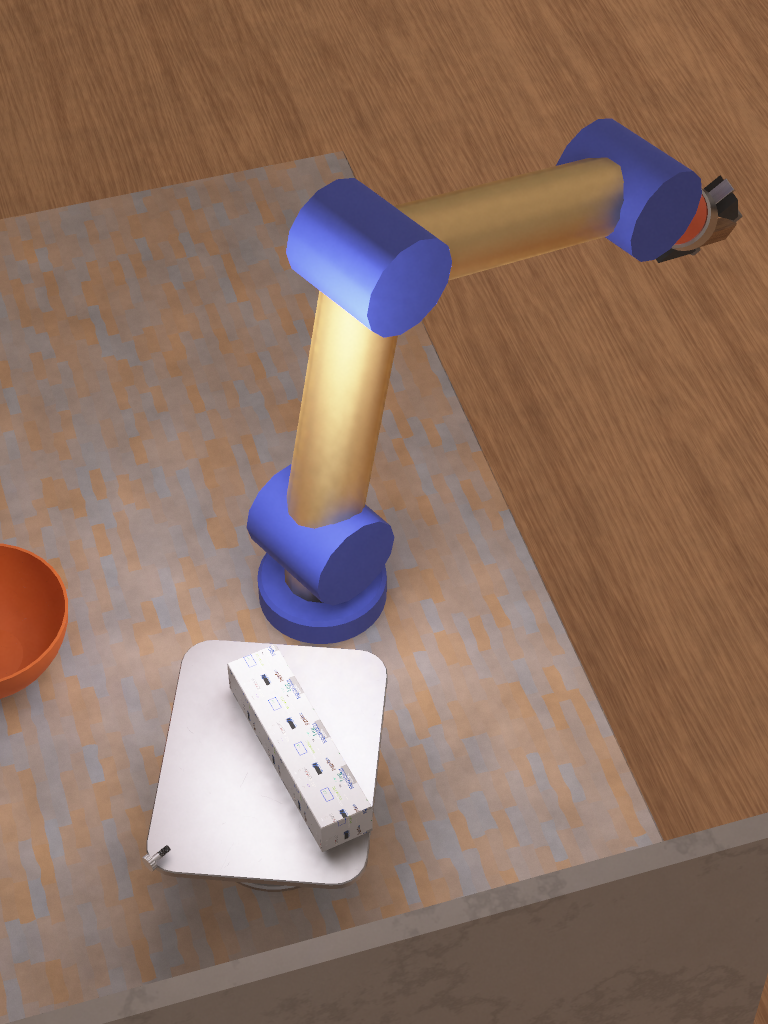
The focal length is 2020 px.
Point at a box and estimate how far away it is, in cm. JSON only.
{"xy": [300, 748], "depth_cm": 169.7}
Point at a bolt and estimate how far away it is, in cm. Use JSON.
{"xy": [155, 858], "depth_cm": 166.0}
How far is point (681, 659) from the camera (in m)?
3.024
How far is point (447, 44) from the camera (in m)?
4.024
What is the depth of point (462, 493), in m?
2.092
